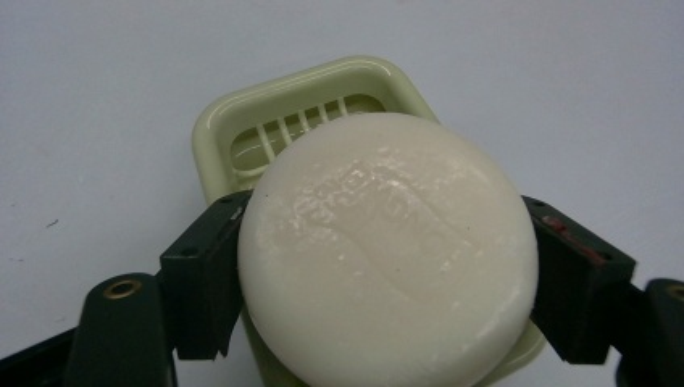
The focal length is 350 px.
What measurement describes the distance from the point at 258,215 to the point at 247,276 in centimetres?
1.3

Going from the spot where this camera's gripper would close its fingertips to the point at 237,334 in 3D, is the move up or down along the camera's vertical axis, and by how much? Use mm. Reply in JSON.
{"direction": "down", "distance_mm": 43}

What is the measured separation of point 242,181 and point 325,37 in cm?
10.2

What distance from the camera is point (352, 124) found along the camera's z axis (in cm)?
8.0

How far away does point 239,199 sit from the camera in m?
0.088

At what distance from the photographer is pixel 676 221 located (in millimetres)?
146

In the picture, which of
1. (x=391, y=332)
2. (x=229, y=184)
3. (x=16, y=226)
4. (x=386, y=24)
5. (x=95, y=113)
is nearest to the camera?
(x=391, y=332)

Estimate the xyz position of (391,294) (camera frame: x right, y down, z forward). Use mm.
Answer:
(9, 19, 66)

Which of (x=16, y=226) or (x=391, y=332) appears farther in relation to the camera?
(x=16, y=226)

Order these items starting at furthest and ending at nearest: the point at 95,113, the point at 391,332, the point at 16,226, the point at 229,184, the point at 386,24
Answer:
the point at 386,24 → the point at 95,113 → the point at 16,226 → the point at 229,184 → the point at 391,332

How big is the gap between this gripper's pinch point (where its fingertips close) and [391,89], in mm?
53

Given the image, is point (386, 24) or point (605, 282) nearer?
point (605, 282)

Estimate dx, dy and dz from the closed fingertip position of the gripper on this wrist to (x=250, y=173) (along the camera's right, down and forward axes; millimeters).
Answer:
(-44, -15, 19)

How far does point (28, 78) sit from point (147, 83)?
0.194 feet

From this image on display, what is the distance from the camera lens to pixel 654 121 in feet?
0.551

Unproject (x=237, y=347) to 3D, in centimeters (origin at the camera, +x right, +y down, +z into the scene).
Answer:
(-3.7, 5.4, 12.2)

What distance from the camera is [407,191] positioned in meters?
0.072

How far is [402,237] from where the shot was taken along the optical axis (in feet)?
0.227

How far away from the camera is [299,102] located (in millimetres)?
137

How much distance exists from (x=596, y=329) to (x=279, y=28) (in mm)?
189

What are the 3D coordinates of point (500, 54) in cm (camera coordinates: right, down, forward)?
(8.4, -7.4, 18.5)

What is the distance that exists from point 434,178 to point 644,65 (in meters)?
0.190

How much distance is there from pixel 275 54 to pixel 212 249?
141mm

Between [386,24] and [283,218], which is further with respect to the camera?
[386,24]

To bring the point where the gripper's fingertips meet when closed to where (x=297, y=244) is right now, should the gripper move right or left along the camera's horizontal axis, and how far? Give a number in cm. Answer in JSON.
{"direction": "left", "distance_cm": 1.9}

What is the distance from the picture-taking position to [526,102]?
6.76 inches

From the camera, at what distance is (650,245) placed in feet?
0.462
